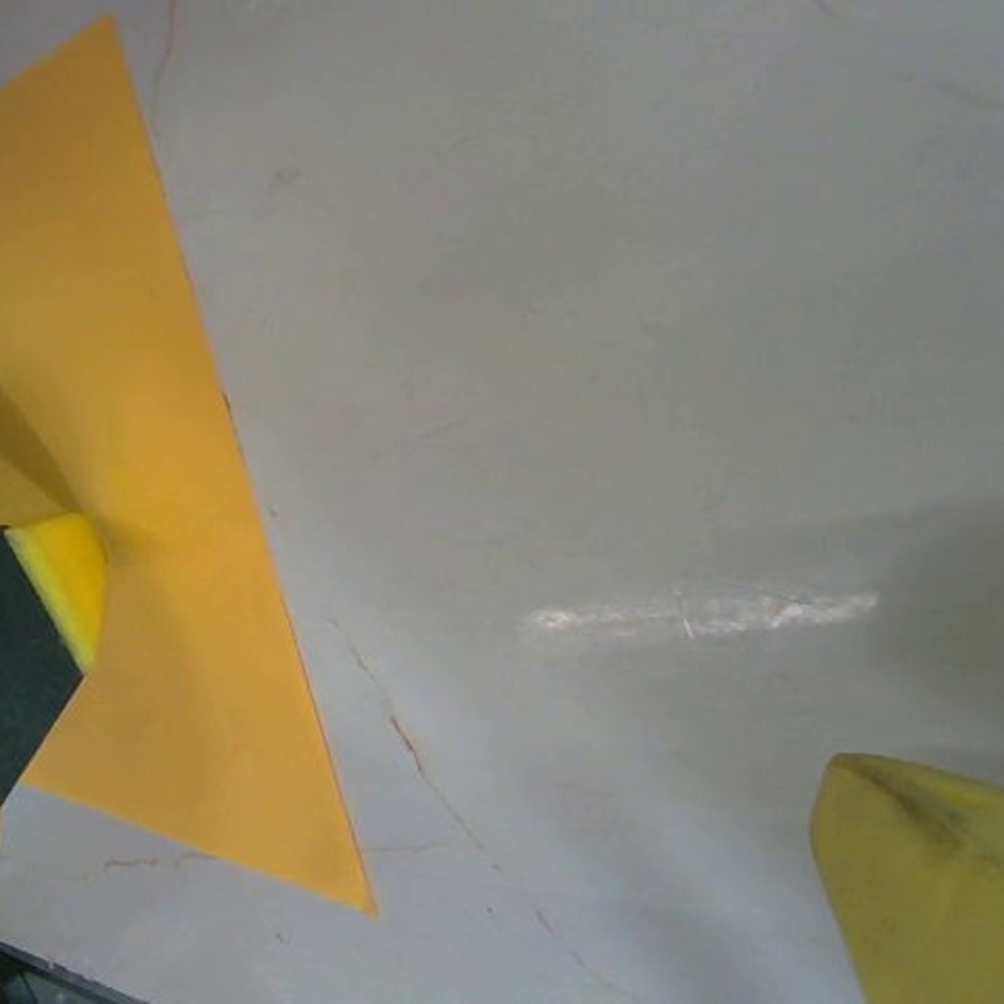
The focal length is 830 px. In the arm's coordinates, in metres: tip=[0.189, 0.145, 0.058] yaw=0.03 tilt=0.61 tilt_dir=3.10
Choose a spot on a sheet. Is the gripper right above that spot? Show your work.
Sheet: at (178, 544)
Spot straight below the gripper: (577, 613)
Error right in the image ≈ -0.095 m
Error up in the image ≈ -0.016 m (measured in the arm's xy plane; from this camera angle, the point appears above the landing spot)
Image right, in the arm's axes = (cos(yaw), sin(yaw)) = (cos(0.03), sin(0.03)) = (1.000, 0.030)
Image up, in the arm's axes = (-sin(yaw), cos(yaw)) = (-0.030, 1.000)
Move = error right * image right + error up * image up = -0.095 * (1.000, 0.030) + (-0.016) * (-0.030, 1.000) = (-0.095, -0.019) m
Target = tip + move = (0.189, 0.145) + (-0.095, -0.019) = (0.094, 0.126) m
Distance to move = sqrt((-0.095)^2 + (-0.019)^2) = 0.097 m
Lined up (within 0.02 m)? 0.097 >= 0.02, so no
